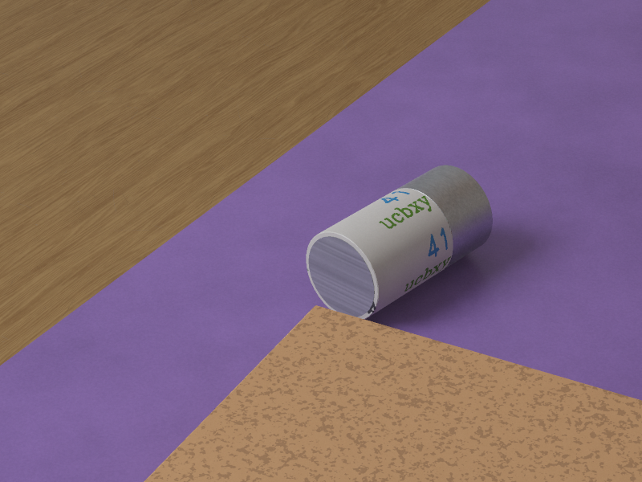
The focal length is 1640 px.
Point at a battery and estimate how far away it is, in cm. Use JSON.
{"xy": [399, 241], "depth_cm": 43.5}
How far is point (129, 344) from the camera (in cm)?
43.3
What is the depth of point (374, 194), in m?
0.50
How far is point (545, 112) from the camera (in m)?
0.55
